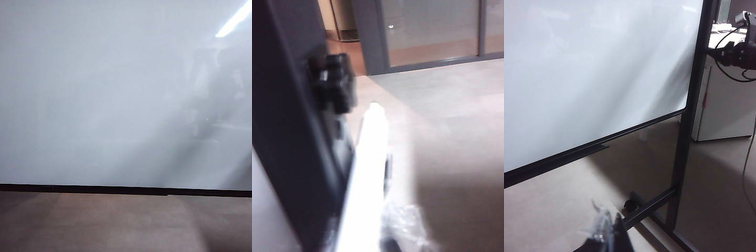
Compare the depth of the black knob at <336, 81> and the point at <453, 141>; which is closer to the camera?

The black knob at <336, 81>.

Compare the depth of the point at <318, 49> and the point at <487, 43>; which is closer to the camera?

The point at <318, 49>.

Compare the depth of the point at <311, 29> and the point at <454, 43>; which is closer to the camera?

The point at <311, 29>.

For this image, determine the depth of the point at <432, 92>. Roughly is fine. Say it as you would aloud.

Two hundred fifteen centimetres.

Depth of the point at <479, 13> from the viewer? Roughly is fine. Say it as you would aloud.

Two hundred thirty-six centimetres.

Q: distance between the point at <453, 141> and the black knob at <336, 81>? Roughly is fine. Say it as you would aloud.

One hundred fifty-two centimetres.

